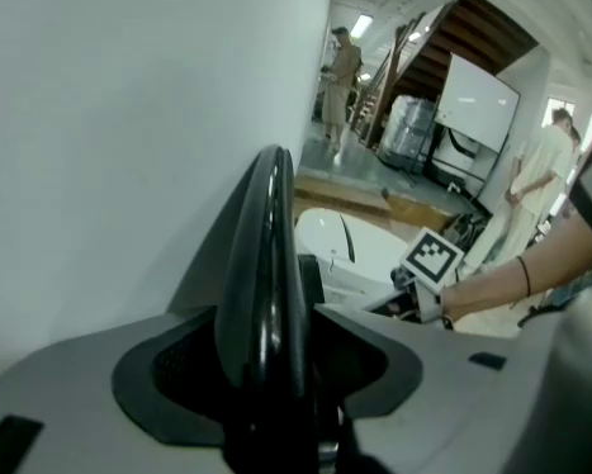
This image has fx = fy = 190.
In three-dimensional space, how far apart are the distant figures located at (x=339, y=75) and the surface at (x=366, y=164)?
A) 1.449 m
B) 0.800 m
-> A
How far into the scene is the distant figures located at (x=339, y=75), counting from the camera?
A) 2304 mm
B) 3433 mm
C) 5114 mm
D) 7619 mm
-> A
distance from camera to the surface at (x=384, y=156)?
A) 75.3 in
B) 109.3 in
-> B
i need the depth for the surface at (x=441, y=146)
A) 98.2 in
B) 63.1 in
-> A
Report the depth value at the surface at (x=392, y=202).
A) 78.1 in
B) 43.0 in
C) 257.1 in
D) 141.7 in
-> A
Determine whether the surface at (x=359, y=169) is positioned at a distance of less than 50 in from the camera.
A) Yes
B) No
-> B
